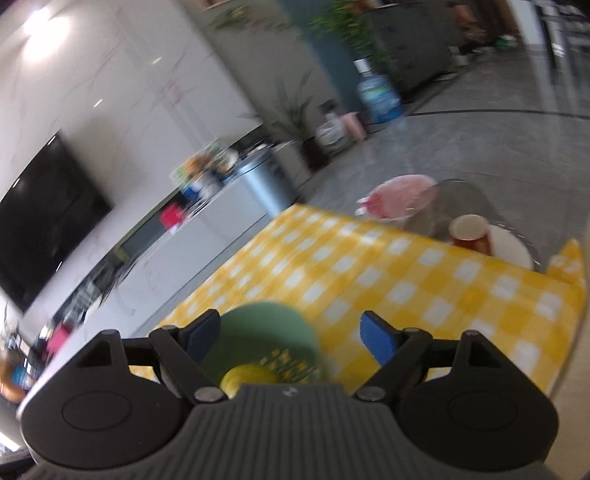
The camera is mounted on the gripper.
How far is the yellow-green fruit at (x=247, y=373) from the bowl at (x=265, y=328), in inches? Format: JSON
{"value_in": 2.5}

Depth to the pink stool at (x=402, y=192), please. (Unit: inches) Format: JSON
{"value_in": 32.4}

Give me the depth of the red cup at (x=468, y=232). (Unit: inches) Format: JSON
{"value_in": 18.2}

How much farther off is point (x=426, y=67) than the yellow-green fruit at (x=247, y=373), in inches? Format: JSON
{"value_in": 73.5}

Estimate, in the real 3D scene, the distance from point (x=110, y=63) to the pink stool at (x=402, y=192). (Unit: inches) Format: JSON
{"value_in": 79.6}

How much is the distance from the red cup at (x=468, y=232) to point (x=167, y=262), in inches? Format: JSON
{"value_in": 64.0}

the depth at the bowl at (x=265, y=328), in inches? Format: JSON
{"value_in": 12.3}

what is distance of point (x=167, y=262) to the camera
(Unit: inches) Format: JSON
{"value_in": 64.2}

